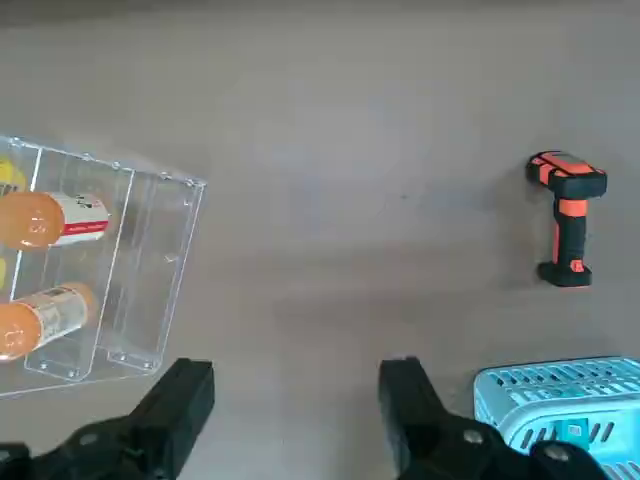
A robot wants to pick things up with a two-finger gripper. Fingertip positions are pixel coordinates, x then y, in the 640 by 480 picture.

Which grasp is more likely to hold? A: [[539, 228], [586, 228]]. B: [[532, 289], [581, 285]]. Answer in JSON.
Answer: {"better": "A", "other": "slips"}

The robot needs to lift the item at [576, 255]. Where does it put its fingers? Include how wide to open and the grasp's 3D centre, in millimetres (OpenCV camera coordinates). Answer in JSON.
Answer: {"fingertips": [[540, 217], [591, 217]], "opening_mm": 72, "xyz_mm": [343, -38, 542]}

